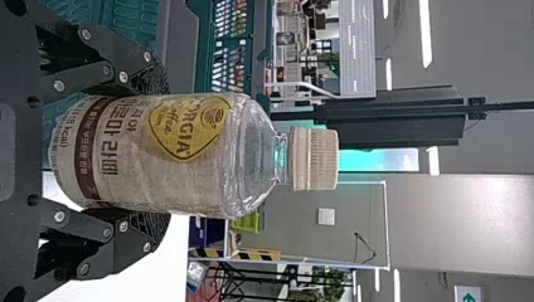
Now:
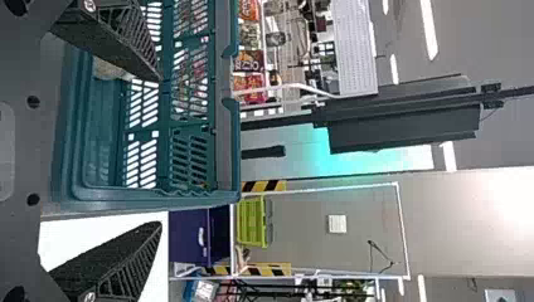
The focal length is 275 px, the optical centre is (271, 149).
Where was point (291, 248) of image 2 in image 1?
[281, 236]
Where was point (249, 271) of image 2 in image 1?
[240, 255]
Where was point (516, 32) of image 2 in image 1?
[505, 49]
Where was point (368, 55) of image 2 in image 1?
[369, 61]
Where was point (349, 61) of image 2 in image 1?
[352, 65]
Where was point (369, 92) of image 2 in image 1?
[368, 95]
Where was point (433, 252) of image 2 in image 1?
[412, 247]
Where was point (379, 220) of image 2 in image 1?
[366, 215]
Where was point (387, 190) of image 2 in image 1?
[375, 188]
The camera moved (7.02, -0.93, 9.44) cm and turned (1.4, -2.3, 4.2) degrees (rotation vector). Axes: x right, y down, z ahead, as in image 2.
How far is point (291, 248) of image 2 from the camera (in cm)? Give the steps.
Same point in image 1: (281, 236)
Lens distortion: small
Corrected for the turn = (281, 236) rotated by (-1.4, 2.3, -4.2) degrees = (299, 242)
Disparity in x = 299 - 291 = 8 px, too small to triangulate
Depth ≈ 205.0 cm
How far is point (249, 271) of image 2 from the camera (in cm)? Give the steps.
Same point in image 1: (240, 255)
Lens distortion: small
Corrected for the turn = (240, 255) rotated by (-1.4, 2.3, -4.2) degrees = (259, 264)
Disparity in x = 259 - 249 = 10 px
Pixels from centre = 259 - 271 = -12 px
Depth = (focal length × move right - pixels from centre × move ahead) / disparity = (275 × 7.02 - (-12) × 9.44) / 10 = (1930.5 - (-113.28)) / 10 = 2043.78 / 10 = 204.4 cm
